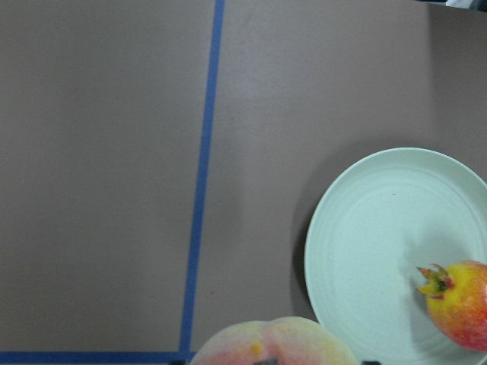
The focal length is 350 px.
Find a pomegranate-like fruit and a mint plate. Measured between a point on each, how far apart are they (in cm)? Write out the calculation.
Pomegranate-like fruit: pixel (459, 304), depth ~ 31.5 cm
Mint plate: pixel (373, 251), depth ~ 35.5 cm
Difference across the image ~ 7.6 cm
Depth difference = 35.5 - 31.5 = 4.0 cm
Straight-line distance = sqrt(difference across the image**2 + depth difference**2) = sqrt(7.6**2 + 4.0**2) = 8.6 cm
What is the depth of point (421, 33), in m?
0.42
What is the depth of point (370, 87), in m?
0.39
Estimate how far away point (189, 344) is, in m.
0.32
